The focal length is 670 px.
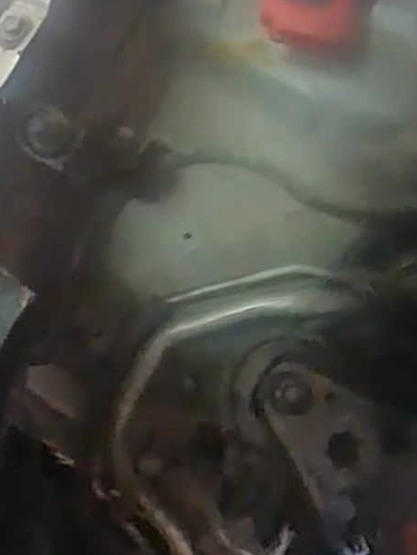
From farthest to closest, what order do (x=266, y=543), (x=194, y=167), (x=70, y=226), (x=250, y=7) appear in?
1. (x=266, y=543)
2. (x=194, y=167)
3. (x=70, y=226)
4. (x=250, y=7)

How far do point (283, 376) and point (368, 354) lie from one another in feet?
0.40

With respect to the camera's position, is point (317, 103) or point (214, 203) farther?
point (214, 203)

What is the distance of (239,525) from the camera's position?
22.38 inches

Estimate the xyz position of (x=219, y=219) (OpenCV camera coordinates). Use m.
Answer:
(0.008, -0.045, 0.512)

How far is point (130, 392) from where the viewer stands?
1.745 ft

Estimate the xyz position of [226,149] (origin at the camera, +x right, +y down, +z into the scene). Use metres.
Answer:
(0.013, -0.096, 0.492)

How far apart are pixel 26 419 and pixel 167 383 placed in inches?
4.72

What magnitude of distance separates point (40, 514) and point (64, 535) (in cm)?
2.9

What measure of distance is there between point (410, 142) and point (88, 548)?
41.0 cm

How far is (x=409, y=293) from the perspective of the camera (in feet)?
1.90

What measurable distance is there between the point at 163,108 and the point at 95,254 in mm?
115

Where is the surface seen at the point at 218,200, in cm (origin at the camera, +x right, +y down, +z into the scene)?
(0.8, -6.0, 51.1)

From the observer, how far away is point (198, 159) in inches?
19.43

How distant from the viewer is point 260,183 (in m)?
0.51

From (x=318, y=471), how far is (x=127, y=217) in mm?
226

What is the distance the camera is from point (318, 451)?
0.42 m

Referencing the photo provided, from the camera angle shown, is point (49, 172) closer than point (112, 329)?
Yes

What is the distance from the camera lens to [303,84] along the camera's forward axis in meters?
0.43

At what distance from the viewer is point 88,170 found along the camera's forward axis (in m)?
0.44

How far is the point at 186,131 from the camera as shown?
47.9 cm

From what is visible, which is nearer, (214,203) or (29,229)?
(29,229)

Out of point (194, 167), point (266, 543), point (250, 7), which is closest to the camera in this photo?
point (250, 7)
